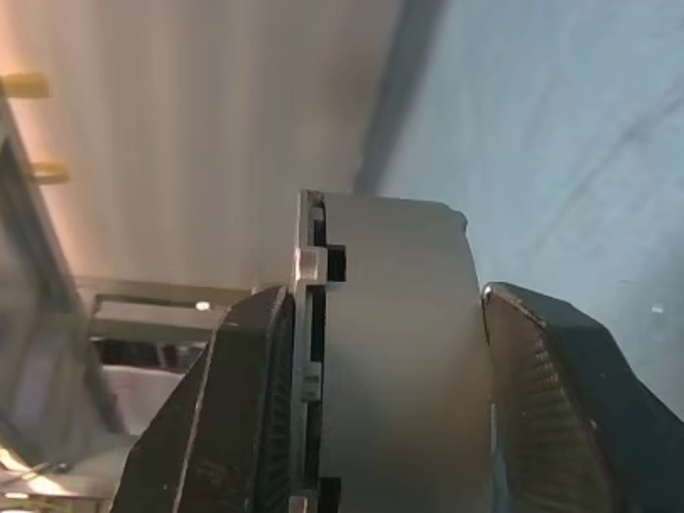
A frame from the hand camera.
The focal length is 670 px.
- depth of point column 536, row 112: 11.8 in
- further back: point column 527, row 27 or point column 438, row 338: point column 527, row 27
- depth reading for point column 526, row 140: 12.1 in
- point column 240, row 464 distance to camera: 2.5 in
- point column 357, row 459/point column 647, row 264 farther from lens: point column 647, row 264
